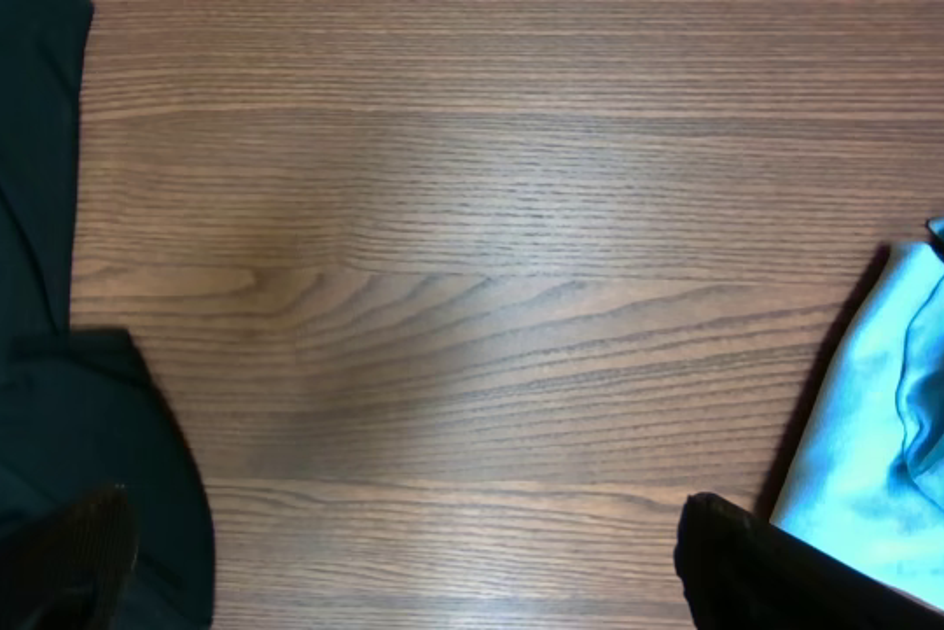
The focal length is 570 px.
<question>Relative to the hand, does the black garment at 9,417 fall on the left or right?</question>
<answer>left</answer>
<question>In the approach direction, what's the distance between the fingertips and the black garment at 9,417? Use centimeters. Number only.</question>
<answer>18.7</answer>
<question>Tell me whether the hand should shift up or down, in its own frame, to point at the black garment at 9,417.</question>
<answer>down</answer>
